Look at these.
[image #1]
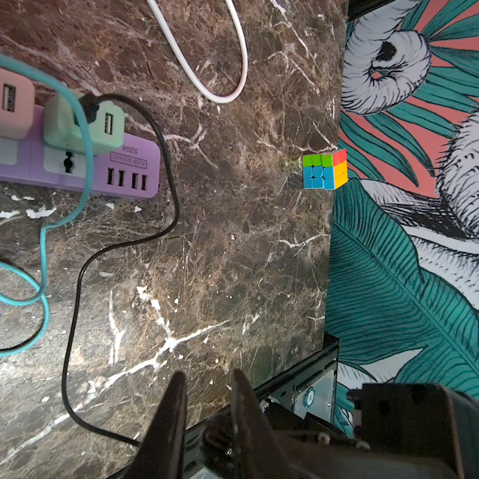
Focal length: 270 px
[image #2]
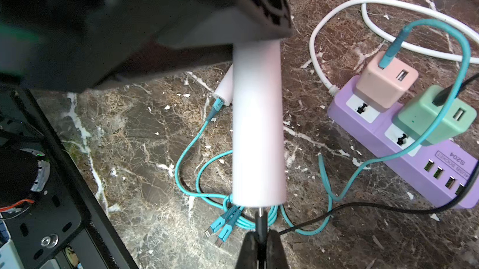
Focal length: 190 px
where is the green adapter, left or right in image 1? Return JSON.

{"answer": "left"}

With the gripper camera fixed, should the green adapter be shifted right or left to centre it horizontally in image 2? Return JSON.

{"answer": "left"}

